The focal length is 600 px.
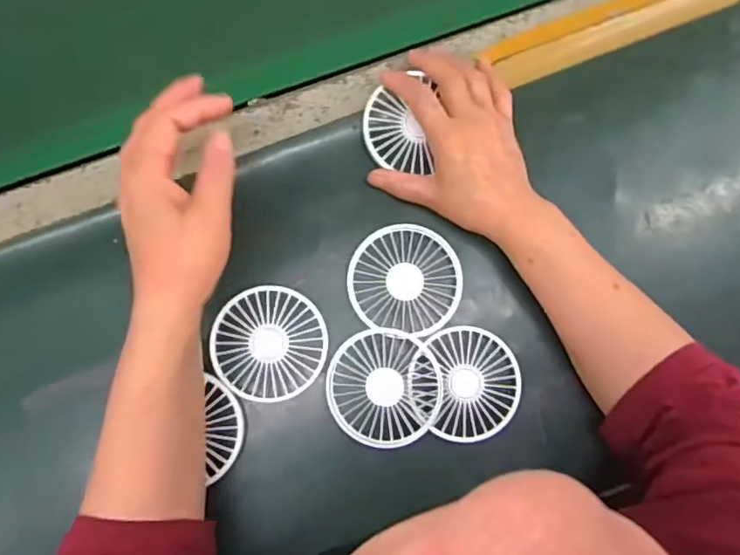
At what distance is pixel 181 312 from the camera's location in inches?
14.33

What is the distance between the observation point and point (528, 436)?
0.467 meters

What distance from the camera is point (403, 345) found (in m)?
0.463

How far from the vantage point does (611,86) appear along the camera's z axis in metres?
0.500

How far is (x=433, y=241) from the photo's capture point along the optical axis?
1.584 ft

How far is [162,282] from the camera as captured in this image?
14.06 inches

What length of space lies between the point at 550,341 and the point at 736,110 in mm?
263

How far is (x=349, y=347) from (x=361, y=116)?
0.187 metres

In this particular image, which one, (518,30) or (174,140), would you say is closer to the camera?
(174,140)

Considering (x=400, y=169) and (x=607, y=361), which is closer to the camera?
(x=607, y=361)

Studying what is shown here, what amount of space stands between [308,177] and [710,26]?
373 mm

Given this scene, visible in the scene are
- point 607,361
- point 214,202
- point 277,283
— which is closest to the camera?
point 214,202

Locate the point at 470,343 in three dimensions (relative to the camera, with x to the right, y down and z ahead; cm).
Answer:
(7.9, 5.2, 47.1)

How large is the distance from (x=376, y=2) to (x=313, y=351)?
1.021 ft

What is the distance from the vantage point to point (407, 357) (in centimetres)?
46.4

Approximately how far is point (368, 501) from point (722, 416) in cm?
26.2

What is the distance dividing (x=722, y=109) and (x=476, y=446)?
0.358m

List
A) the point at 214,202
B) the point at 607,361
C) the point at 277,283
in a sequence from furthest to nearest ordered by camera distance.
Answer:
the point at 277,283 → the point at 607,361 → the point at 214,202

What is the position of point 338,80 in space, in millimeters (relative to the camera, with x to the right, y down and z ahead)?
(-26, -165, 511)

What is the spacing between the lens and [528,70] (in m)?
0.503

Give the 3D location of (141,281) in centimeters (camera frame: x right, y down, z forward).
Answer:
(-13.4, 0.2, 36.4)

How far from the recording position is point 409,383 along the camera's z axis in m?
0.467

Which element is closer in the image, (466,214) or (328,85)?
(466,214)
